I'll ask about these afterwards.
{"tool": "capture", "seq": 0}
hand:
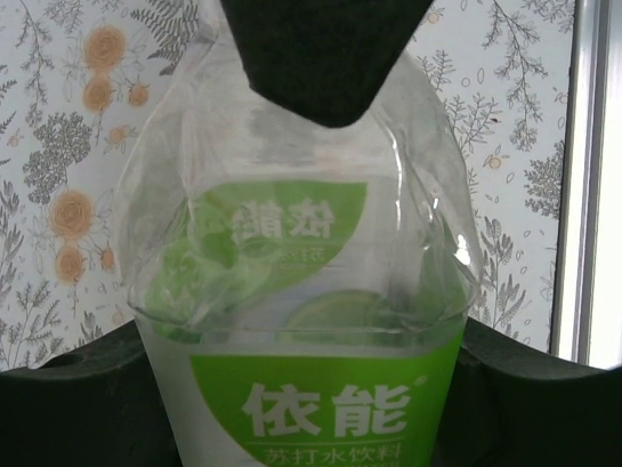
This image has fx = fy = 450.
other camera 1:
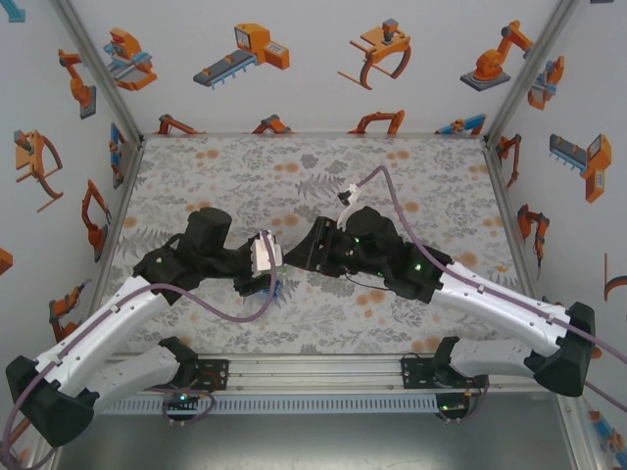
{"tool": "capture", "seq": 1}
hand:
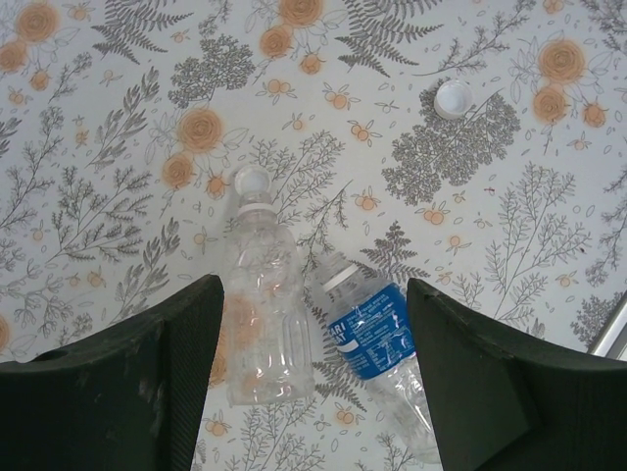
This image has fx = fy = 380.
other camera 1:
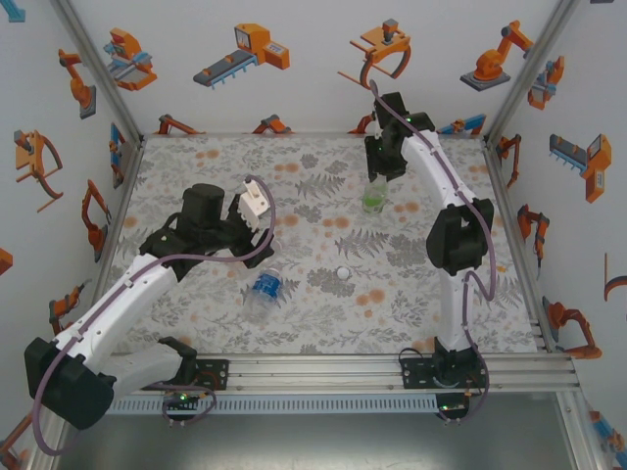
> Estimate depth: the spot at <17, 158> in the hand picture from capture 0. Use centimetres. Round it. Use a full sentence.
The camera depth at the spot at <17, 158> in the hand picture from capture 0 is 39 cm.
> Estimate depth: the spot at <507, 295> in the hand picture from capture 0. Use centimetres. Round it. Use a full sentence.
The range from the camera to the spot at <507, 295> in the hand picture from capture 0 is 31 cm.
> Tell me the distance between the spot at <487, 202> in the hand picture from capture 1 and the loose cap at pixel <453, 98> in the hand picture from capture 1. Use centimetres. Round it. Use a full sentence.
The segment joining the spot at <487, 202> in the hand picture from capture 1 and the loose cap at pixel <453, 98> in the hand picture from capture 1 has a length of 9 cm.
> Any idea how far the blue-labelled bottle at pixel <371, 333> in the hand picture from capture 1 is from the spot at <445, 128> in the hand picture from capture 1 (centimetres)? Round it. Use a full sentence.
The blue-labelled bottle at pixel <371, 333> in the hand picture from capture 1 and the spot at <445, 128> in the hand picture from capture 1 are 19 cm apart.
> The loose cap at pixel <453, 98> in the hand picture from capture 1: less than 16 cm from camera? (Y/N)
N
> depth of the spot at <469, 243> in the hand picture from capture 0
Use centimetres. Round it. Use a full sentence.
The distance between the lens and the spot at <469, 243> in the hand picture from capture 0 is 31 cm.
